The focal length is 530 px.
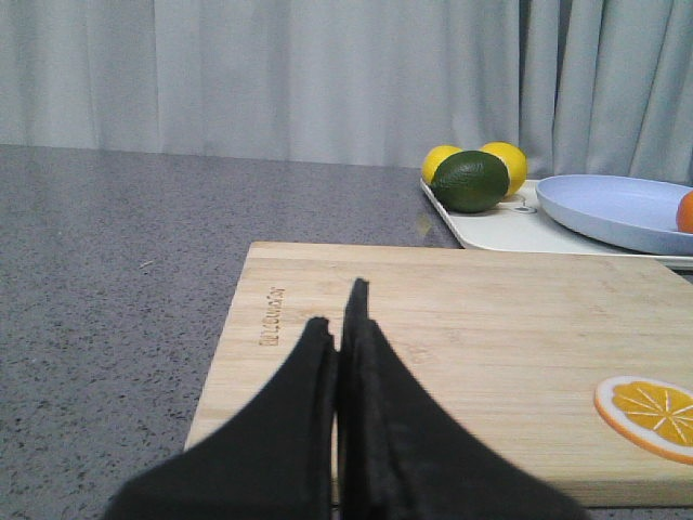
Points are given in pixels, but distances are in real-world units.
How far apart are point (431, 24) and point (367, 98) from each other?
12.8 cm

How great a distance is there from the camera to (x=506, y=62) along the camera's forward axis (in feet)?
2.400

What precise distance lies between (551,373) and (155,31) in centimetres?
64.9

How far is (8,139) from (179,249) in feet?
1.564

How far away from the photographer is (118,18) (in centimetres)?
69.0

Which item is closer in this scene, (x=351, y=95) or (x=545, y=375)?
(x=545, y=375)

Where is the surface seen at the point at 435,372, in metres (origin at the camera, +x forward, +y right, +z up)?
(0.262, 0.044, -0.067)

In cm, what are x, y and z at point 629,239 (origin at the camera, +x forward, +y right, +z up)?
(46.9, 24.7, -0.4)

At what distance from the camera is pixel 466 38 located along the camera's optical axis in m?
0.731

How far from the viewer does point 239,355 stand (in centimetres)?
26.3

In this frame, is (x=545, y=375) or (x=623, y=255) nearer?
(x=545, y=375)

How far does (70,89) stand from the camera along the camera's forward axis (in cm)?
72.0

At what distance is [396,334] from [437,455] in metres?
0.230

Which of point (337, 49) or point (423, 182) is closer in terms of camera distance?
point (423, 182)

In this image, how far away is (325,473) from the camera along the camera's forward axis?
0.239ft

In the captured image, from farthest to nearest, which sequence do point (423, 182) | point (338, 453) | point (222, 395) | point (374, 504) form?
point (423, 182) > point (222, 395) > point (338, 453) > point (374, 504)

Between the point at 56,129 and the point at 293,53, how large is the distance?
344mm

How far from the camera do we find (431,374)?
0.852 feet

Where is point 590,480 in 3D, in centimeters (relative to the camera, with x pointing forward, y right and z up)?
(20.5, 9.3, -9.4)

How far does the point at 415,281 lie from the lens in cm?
36.3

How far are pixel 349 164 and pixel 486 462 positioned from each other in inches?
28.88

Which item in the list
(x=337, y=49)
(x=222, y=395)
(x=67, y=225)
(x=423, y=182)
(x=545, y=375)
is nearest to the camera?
(x=222, y=395)

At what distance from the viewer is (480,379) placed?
10.18 inches
